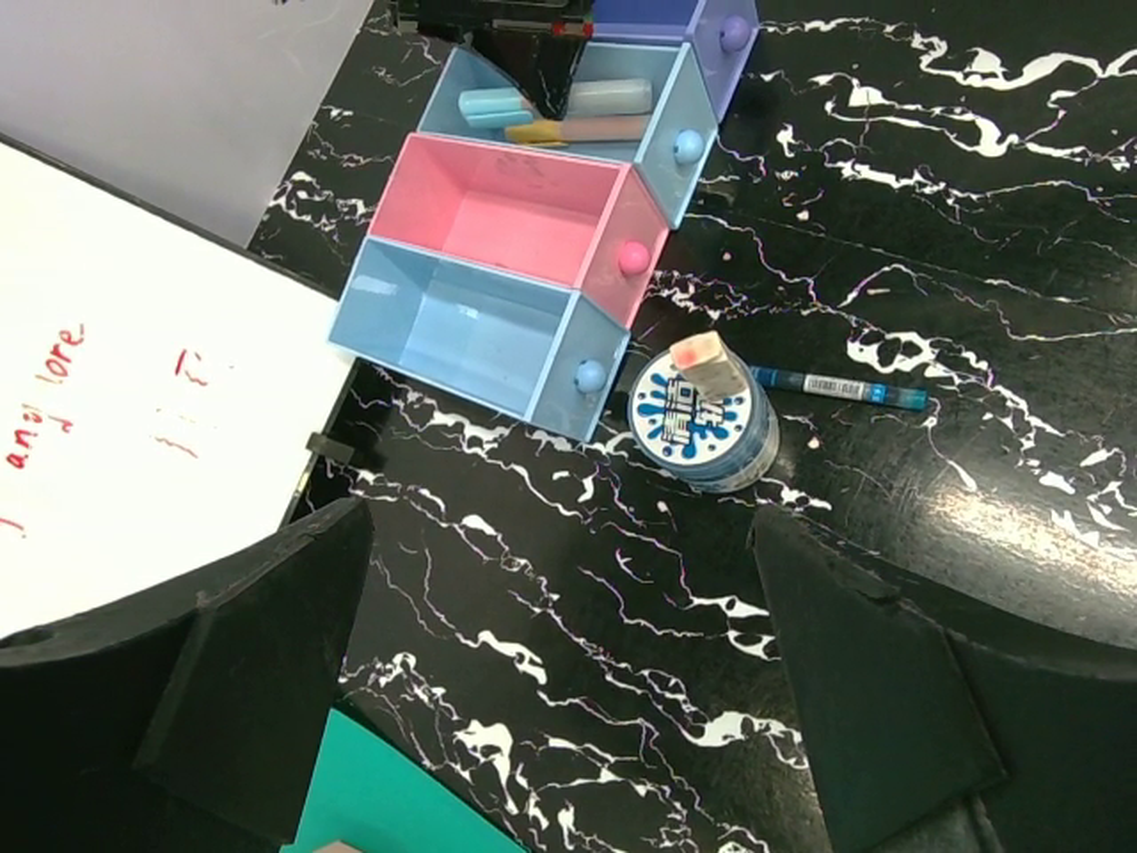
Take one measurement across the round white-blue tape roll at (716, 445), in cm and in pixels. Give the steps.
Physical span ≈ 7.4 cm
Opposite edges: (630, 419), (777, 427)
Span in pixels = sqrt((777 - 630)^2 + (427 - 419)^2) = 147 px
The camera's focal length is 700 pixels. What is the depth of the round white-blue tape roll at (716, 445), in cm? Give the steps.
Distance from the camera = focal length * physical span / span in pixels = 700 * 7.4 / 147 = 35.2 cm
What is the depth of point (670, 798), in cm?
36.0
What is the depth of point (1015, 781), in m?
0.064
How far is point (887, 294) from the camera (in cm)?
37.4
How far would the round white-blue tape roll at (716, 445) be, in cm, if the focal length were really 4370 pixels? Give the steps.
Distance from the camera = focal length * physical span / span in pixels = 4370 * 7.4 / 147 = 220.0 cm
